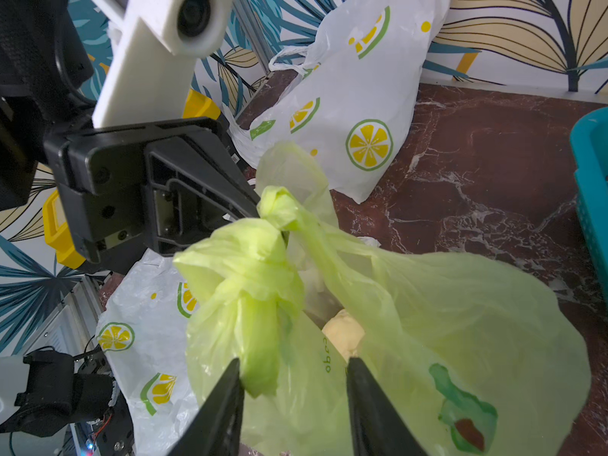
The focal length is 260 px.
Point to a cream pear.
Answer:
[344, 331]

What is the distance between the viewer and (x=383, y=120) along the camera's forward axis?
35.2 cm

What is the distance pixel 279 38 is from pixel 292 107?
1.165ft

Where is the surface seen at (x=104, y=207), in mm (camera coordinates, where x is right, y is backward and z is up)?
(-102, -127, 10)

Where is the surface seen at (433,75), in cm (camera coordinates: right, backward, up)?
(24.6, -49.7, 27.3)

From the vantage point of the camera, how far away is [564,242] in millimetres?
306

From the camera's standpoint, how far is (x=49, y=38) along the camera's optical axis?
0.132 metres

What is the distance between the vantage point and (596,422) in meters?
0.242

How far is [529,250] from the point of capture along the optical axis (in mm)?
315

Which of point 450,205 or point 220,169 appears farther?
point 450,205

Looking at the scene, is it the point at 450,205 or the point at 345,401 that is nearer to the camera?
the point at 345,401

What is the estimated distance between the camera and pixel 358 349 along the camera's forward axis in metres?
0.156

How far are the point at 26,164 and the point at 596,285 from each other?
51.5 cm

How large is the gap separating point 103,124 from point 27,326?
2.467 feet

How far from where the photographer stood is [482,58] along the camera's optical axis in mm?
433

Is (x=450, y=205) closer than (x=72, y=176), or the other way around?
(x=72, y=176)

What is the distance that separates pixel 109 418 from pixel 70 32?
50.1cm

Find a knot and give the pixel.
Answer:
(277, 208)

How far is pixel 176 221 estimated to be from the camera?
0.149 metres
